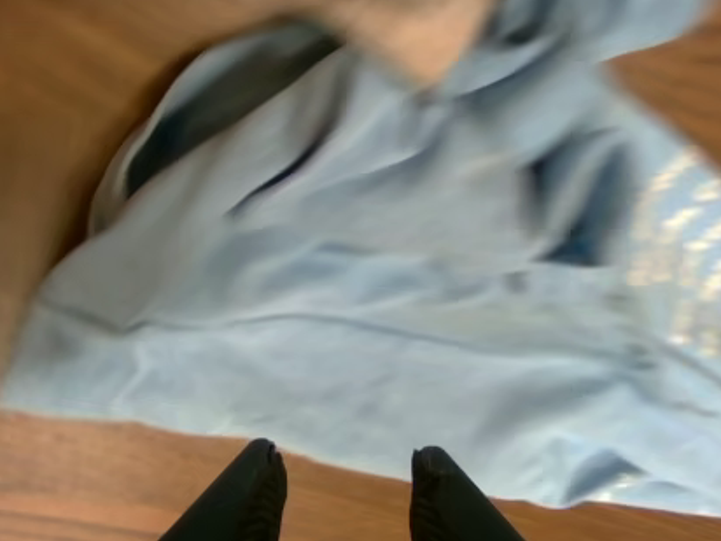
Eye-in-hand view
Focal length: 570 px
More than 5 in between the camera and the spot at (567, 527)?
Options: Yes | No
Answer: Yes
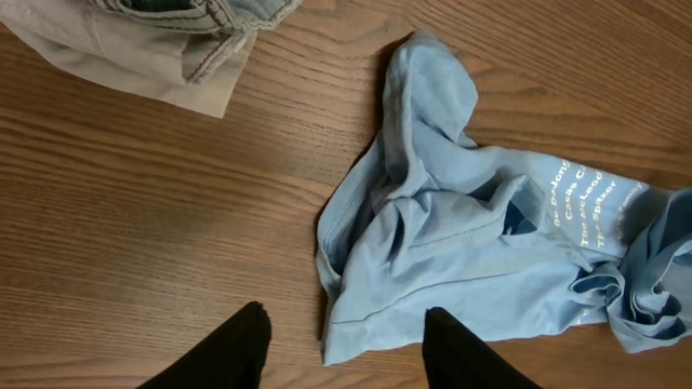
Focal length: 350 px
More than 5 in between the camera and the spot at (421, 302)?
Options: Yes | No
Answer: Yes
